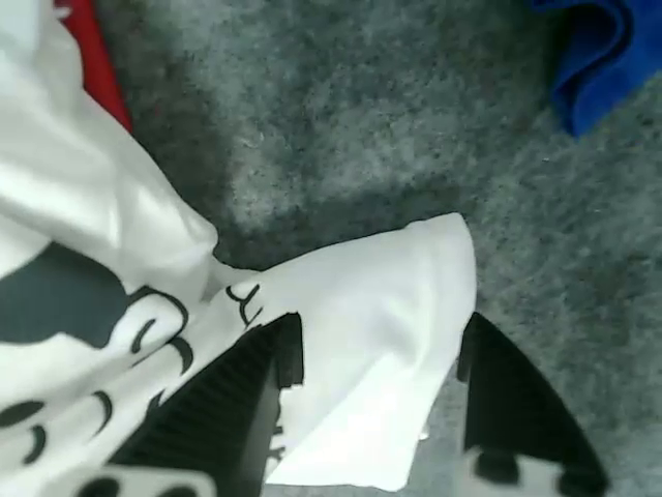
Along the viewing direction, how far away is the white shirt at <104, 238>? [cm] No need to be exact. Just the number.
11
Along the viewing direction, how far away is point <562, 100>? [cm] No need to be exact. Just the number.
14
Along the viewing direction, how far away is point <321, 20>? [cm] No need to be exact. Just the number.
13
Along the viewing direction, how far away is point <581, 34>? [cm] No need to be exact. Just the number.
13
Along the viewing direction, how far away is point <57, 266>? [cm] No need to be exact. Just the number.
10
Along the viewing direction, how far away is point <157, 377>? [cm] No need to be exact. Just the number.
12
